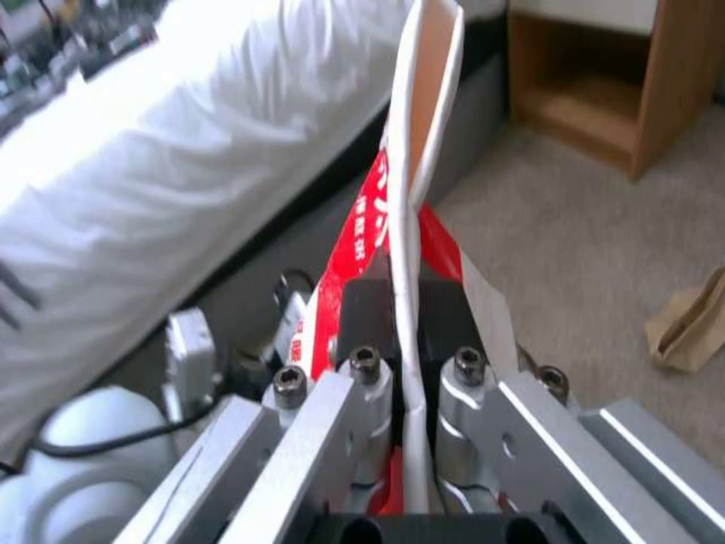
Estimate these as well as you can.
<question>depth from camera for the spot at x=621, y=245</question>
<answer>82.2 cm</answer>
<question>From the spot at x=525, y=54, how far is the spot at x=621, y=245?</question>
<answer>50.8 cm</answer>
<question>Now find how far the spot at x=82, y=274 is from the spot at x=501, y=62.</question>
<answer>110.1 cm</answer>
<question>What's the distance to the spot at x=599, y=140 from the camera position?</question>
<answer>96.1 cm</answer>
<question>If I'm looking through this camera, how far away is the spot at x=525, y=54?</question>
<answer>106.6 cm</answer>
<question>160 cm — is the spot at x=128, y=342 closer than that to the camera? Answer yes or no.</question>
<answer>yes</answer>
